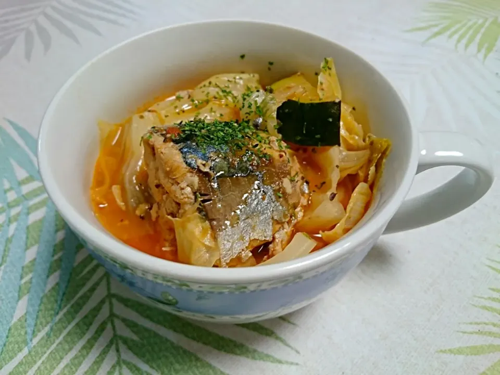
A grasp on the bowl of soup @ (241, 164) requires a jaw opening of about 9.3 centimetres.
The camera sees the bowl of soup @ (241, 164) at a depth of 20.3 centimetres.
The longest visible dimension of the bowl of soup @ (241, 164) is 14.2 centimetres.
